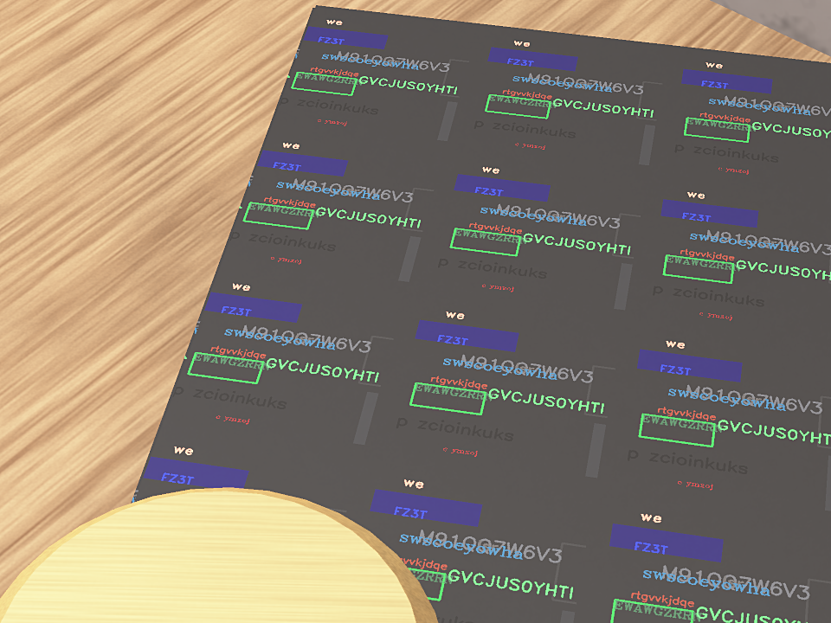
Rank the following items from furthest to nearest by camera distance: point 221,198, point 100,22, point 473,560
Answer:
point 100,22 > point 221,198 > point 473,560

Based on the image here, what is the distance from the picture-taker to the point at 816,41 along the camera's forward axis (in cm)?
91.6

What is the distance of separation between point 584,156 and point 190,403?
130 millimetres

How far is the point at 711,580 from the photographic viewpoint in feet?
1.442

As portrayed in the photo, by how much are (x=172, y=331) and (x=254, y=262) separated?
0.027m

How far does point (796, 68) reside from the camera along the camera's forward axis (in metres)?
0.560

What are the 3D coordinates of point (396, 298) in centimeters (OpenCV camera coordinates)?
(-0.5, -0.3, 50.0)

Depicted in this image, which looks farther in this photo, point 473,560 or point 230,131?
point 230,131

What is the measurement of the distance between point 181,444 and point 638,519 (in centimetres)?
10.6

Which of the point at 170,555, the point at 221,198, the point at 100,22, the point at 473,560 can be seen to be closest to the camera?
the point at 170,555

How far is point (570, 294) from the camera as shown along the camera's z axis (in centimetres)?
50.0

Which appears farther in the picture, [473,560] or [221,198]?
[221,198]

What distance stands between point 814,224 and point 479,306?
91 millimetres

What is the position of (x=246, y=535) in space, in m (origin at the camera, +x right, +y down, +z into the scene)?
(-0.027, 0.036, 0.326)

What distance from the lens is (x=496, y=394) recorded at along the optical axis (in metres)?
0.477

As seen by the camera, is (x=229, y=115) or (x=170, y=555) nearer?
(x=170, y=555)

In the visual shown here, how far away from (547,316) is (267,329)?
0.068 meters

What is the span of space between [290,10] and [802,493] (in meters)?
0.230

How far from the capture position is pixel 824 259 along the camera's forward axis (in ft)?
1.667

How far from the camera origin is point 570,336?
1.608ft

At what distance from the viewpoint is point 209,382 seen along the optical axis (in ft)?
1.576

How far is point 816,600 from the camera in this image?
435 mm

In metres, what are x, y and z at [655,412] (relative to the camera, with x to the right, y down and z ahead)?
(0.056, 0.024, 0.473)
